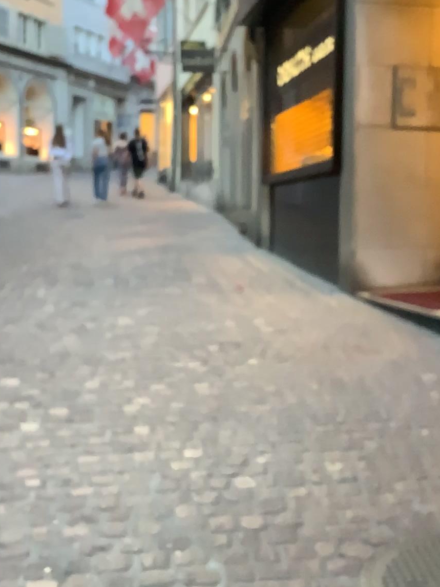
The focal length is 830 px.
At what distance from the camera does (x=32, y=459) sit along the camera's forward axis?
10.7ft

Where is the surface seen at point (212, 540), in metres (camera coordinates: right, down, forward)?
(-0.02, 0.76, 2.60)

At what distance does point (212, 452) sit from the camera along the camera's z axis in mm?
3329

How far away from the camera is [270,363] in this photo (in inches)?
182

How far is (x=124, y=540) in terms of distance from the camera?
2.60 m

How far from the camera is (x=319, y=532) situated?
2.65 metres

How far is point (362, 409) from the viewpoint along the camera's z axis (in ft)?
12.6

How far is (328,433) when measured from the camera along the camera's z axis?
3543mm

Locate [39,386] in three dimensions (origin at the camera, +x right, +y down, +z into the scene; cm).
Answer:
(-90, 47, 422)

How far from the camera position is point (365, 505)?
2847 millimetres

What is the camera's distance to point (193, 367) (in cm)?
457
